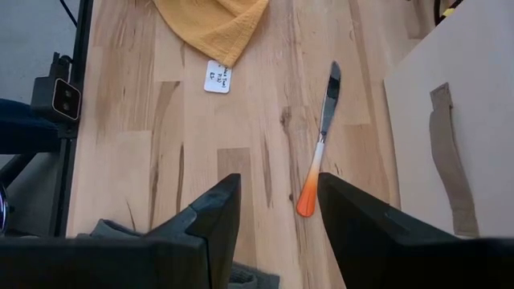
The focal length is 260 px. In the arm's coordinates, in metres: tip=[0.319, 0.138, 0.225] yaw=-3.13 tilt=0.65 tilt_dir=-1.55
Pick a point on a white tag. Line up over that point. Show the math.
White tag: at (218, 75)
Going straight down, the gripper lands at: (264, 210)
Gap right in the picture ≈ -0.065 m
Gap up in the picture ≈ 0.189 m
Picture right, in the arm's axes = (cos(yaw), sin(yaw)) = (cos(-3.13), sin(-3.13)) = (-1.000, -0.012)
Picture up, in the arm's axes = (-sin(yaw), cos(yaw)) = (0.012, -1.000)
Move = gap right * picture right + gap up * picture up = -0.065 * (-1.000, -0.012) + 0.189 * (0.012, -1.000) = (0.067, -0.188) m
Target = tip + move = (0.319, 0.138) + (0.067, -0.188) = (0.386, -0.050) m
Distance to move = sqrt(0.067^2 + (-0.188)^2) = 0.200 m
Lined up before moving (within 0.02 m)? 0.200 >= 0.02, so no
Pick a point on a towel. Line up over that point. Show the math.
Towel: at (214, 23)
Going straight down, the gripper lands at: (264, 210)
Gap right in the picture ≈ -0.073 m
Gap up in the picture ≈ 0.265 m
Picture right, in the arm's axes = (cos(yaw), sin(yaw)) = (cos(-3.13), sin(-3.13)) = (-1.000, -0.012)
Picture up, in the arm's axes = (-sin(yaw), cos(yaw)) = (0.012, -1.000)
Move = gap right * picture right + gap up * picture up = -0.073 * (-1.000, -0.012) + 0.265 * (0.012, -1.000) = (0.076, -0.264) m
Target = tip + move = (0.319, 0.138) + (0.076, -0.264) = (0.395, -0.126) m
Distance to move = sqrt(0.076^2 + (-0.264)^2) = 0.275 m
Lined up before moving (within 0.02 m)? 0.275 >= 0.02, so no
